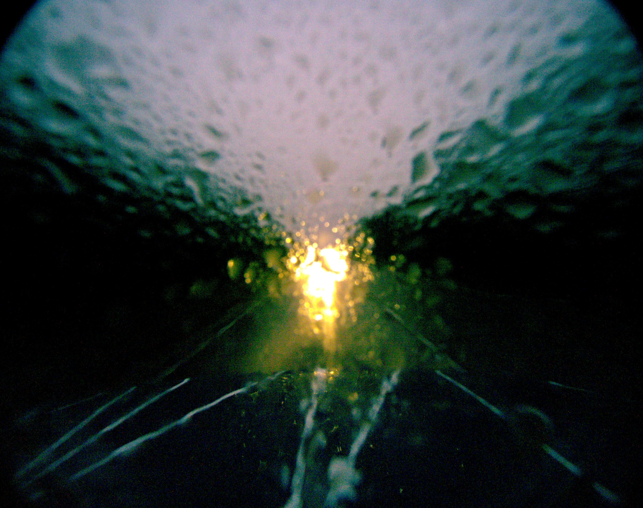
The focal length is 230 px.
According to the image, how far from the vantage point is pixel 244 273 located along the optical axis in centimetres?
2350

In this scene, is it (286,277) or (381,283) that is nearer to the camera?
(381,283)

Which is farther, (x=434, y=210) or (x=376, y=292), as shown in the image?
(x=434, y=210)

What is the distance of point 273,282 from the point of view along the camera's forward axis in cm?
1369

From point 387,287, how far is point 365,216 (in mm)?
63354

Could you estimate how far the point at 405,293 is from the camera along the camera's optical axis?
8.88 m

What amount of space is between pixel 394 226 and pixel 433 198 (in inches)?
547

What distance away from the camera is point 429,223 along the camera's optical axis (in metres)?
25.8

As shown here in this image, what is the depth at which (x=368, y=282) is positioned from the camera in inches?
501

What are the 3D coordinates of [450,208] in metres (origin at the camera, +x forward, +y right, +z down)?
(22.17, 12.52, -4.75)

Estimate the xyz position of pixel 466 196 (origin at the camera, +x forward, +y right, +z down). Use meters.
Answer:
(19.48, 12.41, -5.14)

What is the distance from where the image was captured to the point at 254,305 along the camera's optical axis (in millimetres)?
7574

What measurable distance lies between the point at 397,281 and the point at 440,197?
53.9 feet

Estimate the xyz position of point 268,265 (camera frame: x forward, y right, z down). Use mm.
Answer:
(28902, -6907, 1091)

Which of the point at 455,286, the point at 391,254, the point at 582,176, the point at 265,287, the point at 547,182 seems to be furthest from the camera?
the point at 391,254

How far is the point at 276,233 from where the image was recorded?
4373 centimetres

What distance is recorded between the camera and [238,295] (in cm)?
934

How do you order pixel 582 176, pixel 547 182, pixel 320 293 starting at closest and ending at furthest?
pixel 320 293
pixel 582 176
pixel 547 182

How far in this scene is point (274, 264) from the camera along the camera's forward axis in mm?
34578

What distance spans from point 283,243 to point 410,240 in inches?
1046

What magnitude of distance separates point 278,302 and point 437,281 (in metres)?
8.60

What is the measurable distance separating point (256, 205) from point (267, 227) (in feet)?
21.3
